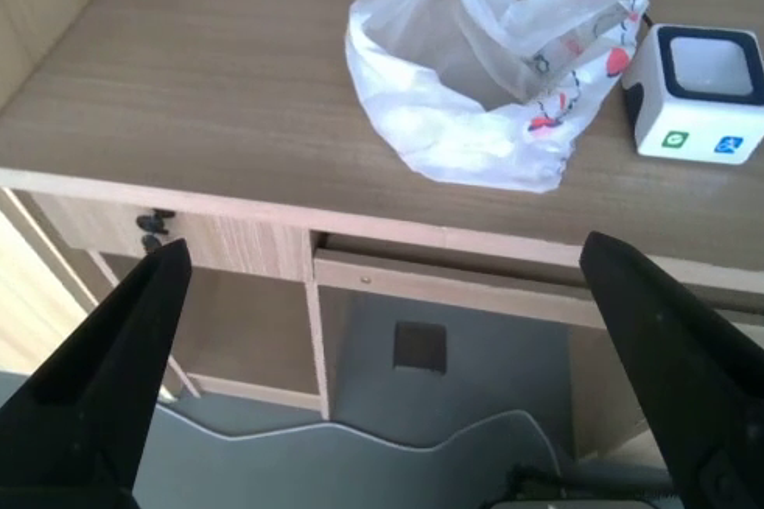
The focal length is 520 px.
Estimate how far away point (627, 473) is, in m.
1.003
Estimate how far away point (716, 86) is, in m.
0.444
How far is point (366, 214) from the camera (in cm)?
43.7
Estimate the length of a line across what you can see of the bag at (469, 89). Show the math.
True size ≈ 22.6 cm
Endpoints: (357, 89), (610, 89)
Apparent size = 610 − 357 = 253 px
